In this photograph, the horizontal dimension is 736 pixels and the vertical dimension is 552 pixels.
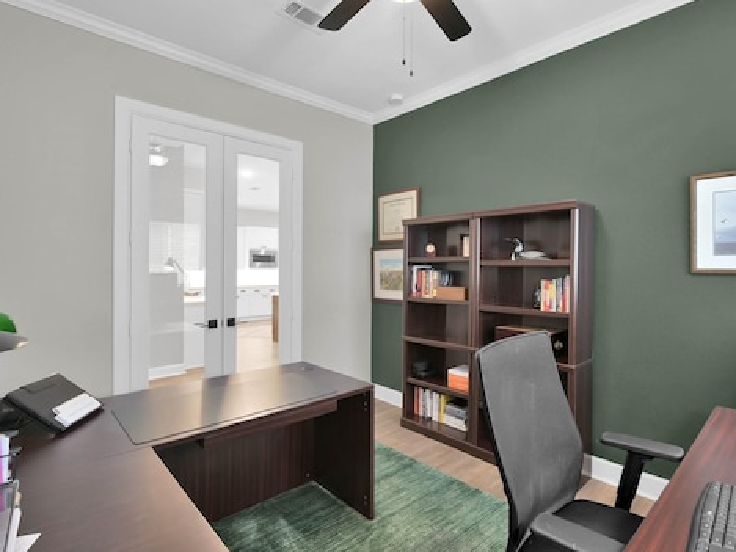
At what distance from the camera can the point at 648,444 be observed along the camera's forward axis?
4.61 feet

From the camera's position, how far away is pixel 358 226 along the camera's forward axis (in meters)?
4.21

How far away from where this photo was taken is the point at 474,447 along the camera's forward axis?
290cm

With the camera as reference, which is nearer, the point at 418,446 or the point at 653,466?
the point at 653,466

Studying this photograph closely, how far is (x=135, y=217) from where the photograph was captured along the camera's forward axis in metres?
3.00

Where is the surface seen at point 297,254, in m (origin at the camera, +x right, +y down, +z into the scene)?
(-0.61, -0.19, 3.74)

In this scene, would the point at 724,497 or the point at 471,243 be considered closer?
the point at 724,497

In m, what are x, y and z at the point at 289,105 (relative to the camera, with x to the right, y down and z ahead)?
(-0.68, -1.51, 3.69)

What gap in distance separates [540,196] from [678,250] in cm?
95

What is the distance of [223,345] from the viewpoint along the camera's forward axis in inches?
132

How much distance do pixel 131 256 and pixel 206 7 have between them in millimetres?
1687

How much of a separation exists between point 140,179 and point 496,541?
3.15 meters

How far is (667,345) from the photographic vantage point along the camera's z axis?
2.24 metres

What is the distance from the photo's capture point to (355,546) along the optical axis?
6.62ft

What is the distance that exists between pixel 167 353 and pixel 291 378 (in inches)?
53.7

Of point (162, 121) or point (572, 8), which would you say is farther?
point (162, 121)

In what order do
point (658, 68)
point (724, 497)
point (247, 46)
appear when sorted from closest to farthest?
1. point (724, 497)
2. point (658, 68)
3. point (247, 46)

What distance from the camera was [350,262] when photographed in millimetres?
4141

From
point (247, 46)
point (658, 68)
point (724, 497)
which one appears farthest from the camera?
point (247, 46)

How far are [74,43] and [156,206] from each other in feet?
3.53

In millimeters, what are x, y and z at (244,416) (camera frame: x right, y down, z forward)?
(-495, 571, 1737)

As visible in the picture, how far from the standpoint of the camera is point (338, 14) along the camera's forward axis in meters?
2.02

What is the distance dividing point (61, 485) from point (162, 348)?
201cm
